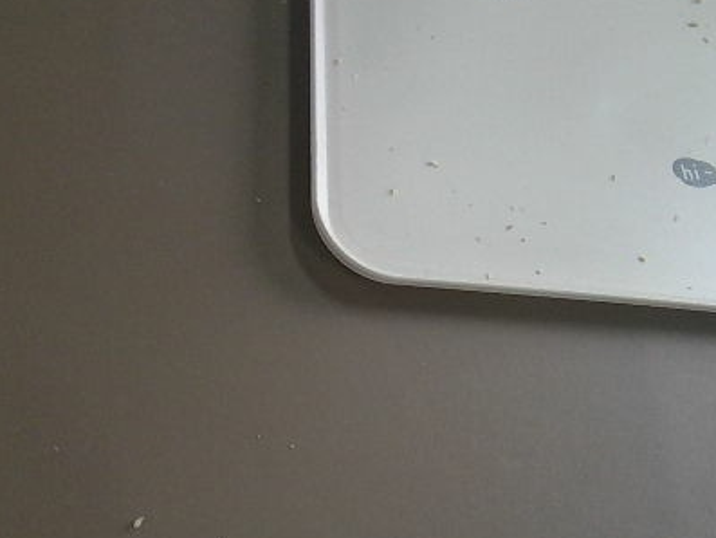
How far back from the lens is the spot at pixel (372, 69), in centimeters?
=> 39.0 cm
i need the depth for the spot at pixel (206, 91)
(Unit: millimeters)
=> 362 mm
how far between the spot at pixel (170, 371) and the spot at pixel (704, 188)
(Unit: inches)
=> 11.0 in
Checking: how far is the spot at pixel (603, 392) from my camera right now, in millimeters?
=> 362 mm
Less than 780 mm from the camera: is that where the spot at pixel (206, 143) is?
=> yes
